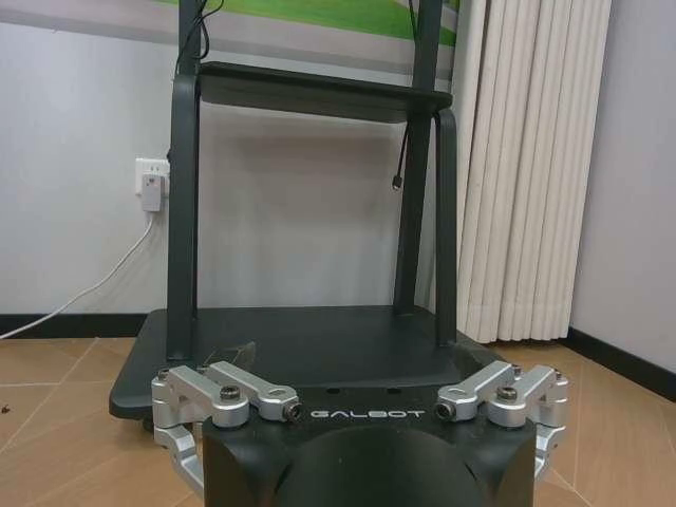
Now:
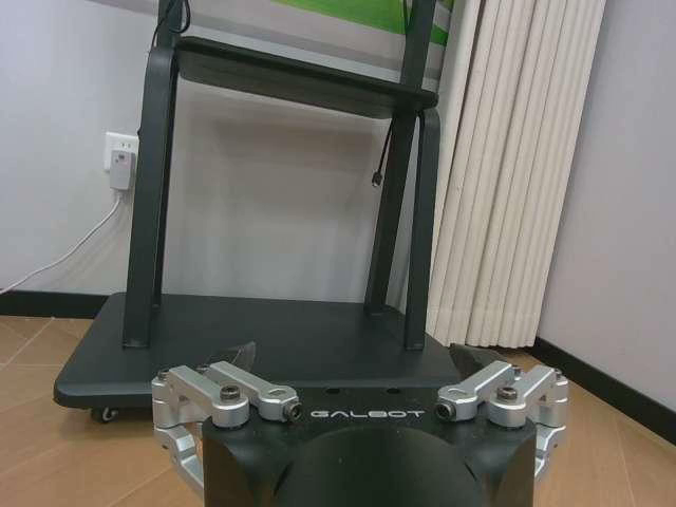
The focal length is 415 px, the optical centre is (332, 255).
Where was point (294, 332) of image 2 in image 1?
[327, 337]
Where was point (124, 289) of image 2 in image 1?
[164, 306]
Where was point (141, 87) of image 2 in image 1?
[165, 113]
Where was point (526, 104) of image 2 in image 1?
[540, 96]
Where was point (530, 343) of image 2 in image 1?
[564, 335]
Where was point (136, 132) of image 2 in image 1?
[165, 155]
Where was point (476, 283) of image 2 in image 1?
[504, 278]
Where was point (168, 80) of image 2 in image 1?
[193, 104]
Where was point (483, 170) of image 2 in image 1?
[502, 165]
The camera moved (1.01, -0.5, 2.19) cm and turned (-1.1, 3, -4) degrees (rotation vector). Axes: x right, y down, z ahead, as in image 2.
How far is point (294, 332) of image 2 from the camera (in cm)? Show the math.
In image 1: (327, 337)
Lens distortion: small
With the camera's turn undone = (327, 337) rotated by (1.1, -3, 4) degrees = (300, 328)
Shift in x = 300 - 294 = 6 px, too small to triangulate
Estimated depth ~ 85.7 cm
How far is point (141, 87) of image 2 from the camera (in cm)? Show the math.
In image 1: (165, 113)
Lens distortion: small
With the camera's turn undone = (165, 113) rotated by (1.1, -3, 4) degrees = (149, 88)
Shift in x = 149 - 141 = 8 px, too small to triangulate
Estimated depth ~ 89.3 cm
